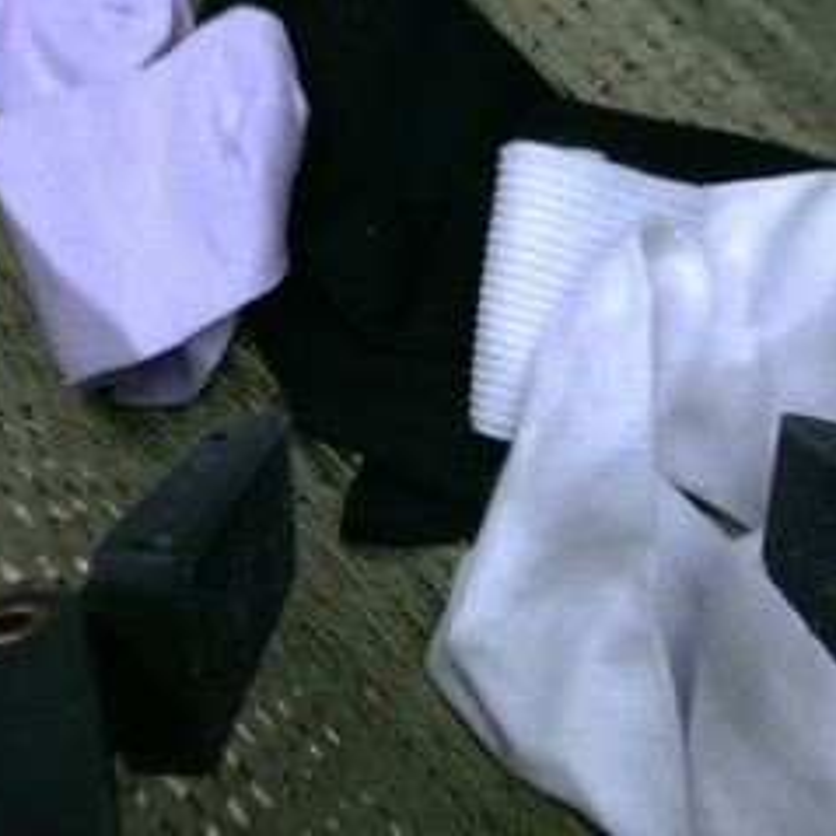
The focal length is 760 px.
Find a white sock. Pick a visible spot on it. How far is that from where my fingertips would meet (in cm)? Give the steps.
Where the fingertips would meet: at (523, 474), depth ≈ 11.2 cm
White sock: at (138, 166), depth ≈ 20.7 cm
Forward = object depth − fingertip depth = 20.7 − 11.2 = 9.5 cm
Right of the fingertips ≈ -9.8 cm
Down from the fingertips ≈ -7.7 cm
Total distance = √(forward² + right² + down²) = √(9.5² + (-9.8)² + (-7.7)²) = 15.7 cm
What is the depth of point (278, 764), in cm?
16.3
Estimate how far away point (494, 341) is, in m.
0.184
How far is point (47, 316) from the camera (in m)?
0.202
